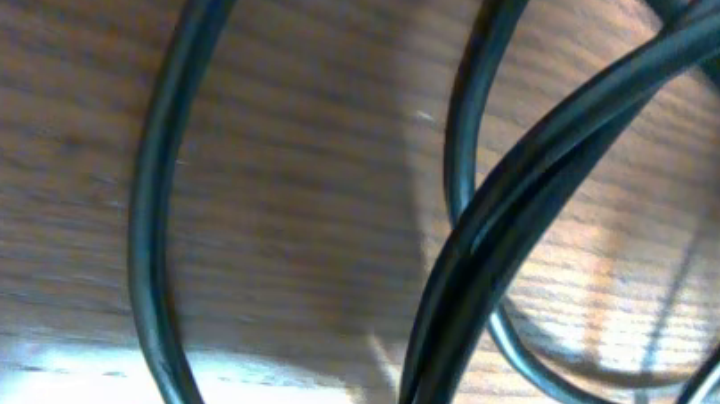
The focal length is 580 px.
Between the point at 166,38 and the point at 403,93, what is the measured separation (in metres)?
0.034

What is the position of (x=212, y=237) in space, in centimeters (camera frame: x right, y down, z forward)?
(-2.1, 0.5, 8.6)

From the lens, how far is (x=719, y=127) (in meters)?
0.120

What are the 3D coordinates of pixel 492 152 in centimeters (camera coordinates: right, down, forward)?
(2.3, -0.9, 9.9)

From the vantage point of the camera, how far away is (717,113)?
0.389ft

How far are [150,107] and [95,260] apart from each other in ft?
0.074

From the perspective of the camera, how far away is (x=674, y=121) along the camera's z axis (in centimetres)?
11.3

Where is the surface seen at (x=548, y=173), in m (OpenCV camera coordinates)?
(0.030, -0.004, 0.090)

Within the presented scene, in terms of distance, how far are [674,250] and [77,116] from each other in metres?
0.122

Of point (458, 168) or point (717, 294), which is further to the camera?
point (717, 294)

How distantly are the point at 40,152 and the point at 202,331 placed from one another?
0.034 metres

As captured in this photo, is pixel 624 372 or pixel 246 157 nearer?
pixel 246 157

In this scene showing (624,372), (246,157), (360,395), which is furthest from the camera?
(624,372)

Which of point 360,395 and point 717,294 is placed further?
point 717,294

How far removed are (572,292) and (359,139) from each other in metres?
0.062

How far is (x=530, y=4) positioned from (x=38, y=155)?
0.238 ft

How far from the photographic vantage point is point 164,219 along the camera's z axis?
8.2 cm

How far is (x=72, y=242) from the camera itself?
0.079 meters

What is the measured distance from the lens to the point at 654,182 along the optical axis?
0.117m

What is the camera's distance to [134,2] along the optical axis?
72mm

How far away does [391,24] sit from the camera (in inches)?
3.31

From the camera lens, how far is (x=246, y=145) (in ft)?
0.272

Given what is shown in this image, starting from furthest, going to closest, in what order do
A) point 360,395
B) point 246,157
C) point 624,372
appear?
point 624,372 → point 360,395 → point 246,157
